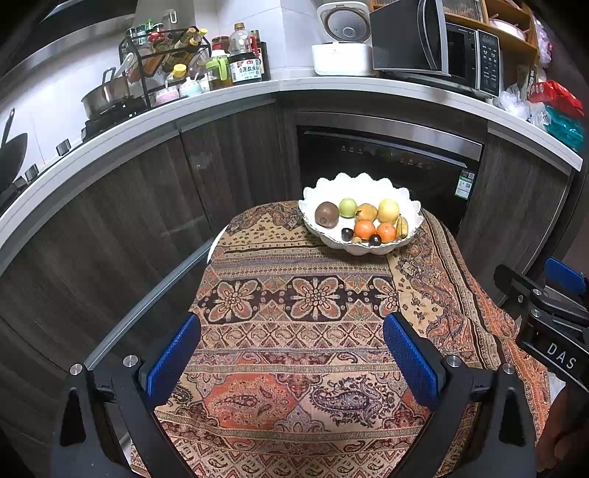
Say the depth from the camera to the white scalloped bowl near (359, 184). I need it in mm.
578 mm.

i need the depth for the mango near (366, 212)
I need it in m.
0.496 m.

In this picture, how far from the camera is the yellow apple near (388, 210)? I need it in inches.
19.2 in.

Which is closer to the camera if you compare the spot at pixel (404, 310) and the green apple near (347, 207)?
The spot at pixel (404, 310).

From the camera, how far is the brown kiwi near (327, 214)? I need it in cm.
49.8 cm.

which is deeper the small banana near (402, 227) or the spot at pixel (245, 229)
The spot at pixel (245, 229).

